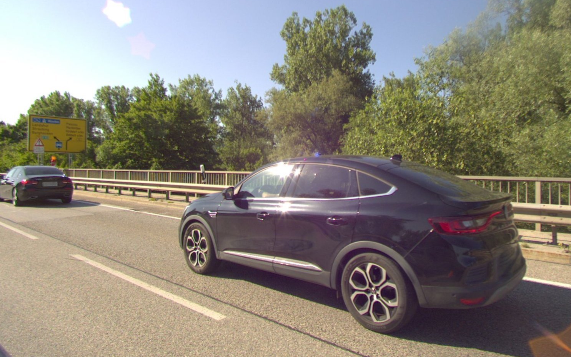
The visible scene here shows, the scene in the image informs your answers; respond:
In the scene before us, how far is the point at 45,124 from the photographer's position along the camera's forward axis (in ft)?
94.9

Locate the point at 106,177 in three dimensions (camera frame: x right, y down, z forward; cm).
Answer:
(-947, -8, 2066)

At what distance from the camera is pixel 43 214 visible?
11.7m

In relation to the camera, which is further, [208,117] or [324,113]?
[324,113]

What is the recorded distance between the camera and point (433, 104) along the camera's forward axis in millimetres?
9597

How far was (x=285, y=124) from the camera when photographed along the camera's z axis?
40454 mm

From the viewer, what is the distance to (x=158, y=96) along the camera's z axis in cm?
3171

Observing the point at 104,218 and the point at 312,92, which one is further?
the point at 312,92

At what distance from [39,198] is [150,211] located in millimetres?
4316

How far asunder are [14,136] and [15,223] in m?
54.3

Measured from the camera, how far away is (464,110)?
9.27m

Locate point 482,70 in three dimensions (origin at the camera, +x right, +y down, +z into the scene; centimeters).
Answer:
(1216, -643, 2296)

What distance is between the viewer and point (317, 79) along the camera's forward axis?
138 feet

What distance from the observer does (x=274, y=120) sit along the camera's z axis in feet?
123

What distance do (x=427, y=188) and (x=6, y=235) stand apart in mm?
8759

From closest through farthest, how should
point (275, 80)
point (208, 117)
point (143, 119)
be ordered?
point (143, 119)
point (208, 117)
point (275, 80)

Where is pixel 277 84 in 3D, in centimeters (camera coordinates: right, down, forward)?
(-97, -1167, 4821)

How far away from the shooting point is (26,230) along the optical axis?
8.89 meters

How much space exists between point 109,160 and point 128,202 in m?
15.7

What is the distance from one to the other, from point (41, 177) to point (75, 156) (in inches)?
933

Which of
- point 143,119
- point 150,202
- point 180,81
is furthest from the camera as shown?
point 180,81

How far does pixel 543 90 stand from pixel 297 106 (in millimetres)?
25983

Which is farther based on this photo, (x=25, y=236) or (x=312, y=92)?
(x=312, y=92)
